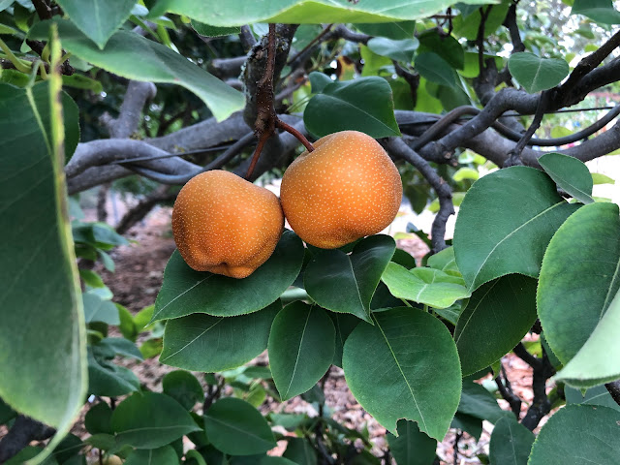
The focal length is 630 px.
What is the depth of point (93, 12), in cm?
27.9
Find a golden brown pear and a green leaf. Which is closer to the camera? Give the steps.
Golden brown pear: at (341, 190), depth: about 38.0 cm
Green leaf: at (149, 64), depth: about 28.6 cm
Depths: 28.6 < 38.0
Answer: green leaf
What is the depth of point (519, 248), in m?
0.358
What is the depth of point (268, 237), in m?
0.390
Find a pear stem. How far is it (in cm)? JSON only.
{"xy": [268, 107], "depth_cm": 38.3}
